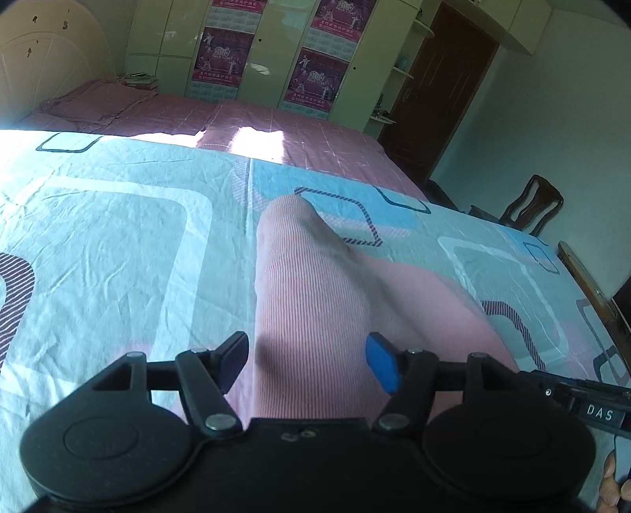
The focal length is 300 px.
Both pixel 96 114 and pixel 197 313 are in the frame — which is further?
pixel 96 114

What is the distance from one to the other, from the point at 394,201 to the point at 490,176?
8.816 feet

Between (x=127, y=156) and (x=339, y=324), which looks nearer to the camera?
(x=339, y=324)

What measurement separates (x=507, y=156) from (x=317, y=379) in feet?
9.957

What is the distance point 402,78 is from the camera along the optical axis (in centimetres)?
229.2

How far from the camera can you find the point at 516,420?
51 millimetres

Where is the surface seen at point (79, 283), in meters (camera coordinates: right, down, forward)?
(-0.183, 0.012, 0.181)

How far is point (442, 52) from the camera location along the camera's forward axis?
2156 mm

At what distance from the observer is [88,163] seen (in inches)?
11.19

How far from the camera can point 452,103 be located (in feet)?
8.472

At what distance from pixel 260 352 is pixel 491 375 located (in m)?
0.107

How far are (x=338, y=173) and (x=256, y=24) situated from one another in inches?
62.82

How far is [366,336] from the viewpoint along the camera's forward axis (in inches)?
6.21

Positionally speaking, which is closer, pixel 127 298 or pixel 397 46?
pixel 127 298

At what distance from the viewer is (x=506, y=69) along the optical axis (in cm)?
208.2

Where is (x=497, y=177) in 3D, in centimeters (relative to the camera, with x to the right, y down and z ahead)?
(182.9, -88.3, 233.5)

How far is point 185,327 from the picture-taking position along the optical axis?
0.194 metres
